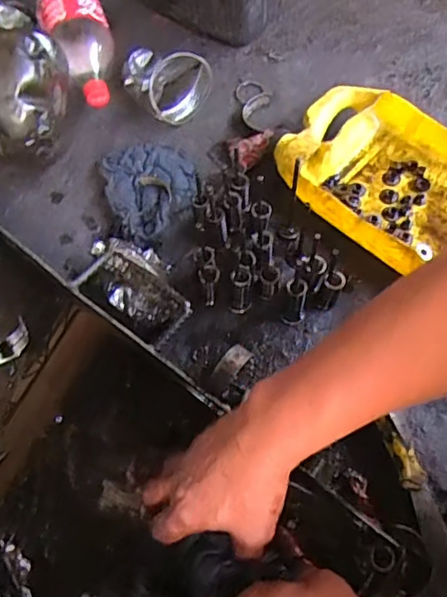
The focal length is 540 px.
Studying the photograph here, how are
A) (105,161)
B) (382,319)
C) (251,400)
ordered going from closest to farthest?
(382,319) → (251,400) → (105,161)

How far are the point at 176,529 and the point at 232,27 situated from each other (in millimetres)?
681

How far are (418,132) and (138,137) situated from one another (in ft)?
1.216

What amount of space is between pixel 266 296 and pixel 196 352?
0.106 meters

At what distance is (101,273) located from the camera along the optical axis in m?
0.639

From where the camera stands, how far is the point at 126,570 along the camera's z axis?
1.666 feet

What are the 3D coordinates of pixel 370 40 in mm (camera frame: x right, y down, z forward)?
(222, -388, 799)

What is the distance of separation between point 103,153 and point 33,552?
47.9cm

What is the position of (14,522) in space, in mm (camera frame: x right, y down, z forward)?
(-207, 222, 540)

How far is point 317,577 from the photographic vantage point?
37.8 centimetres

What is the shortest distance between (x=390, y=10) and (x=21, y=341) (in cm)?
71.9

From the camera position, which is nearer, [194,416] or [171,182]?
[194,416]

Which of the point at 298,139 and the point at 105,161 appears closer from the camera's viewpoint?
the point at 298,139

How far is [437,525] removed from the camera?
0.523 meters

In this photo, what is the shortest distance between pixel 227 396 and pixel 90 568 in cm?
21.0

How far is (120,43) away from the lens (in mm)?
931

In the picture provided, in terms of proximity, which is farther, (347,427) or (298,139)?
(298,139)

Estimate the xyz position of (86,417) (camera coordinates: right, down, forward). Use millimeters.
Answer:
(-147, 127, 579)

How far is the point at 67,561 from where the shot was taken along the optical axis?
0.519m

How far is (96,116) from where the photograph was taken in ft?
2.450

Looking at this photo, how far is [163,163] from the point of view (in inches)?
27.94

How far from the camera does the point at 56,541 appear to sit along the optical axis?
53.0cm

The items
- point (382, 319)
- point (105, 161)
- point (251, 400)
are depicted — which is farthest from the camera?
point (105, 161)
